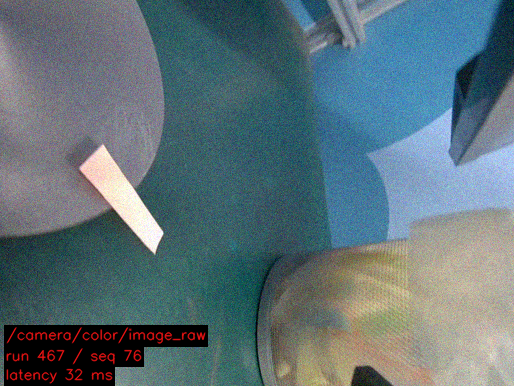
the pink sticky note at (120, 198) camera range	158 mm.
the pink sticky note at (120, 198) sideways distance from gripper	Left 70 mm.
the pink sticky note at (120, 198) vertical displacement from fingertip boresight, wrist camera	Up 27 mm.
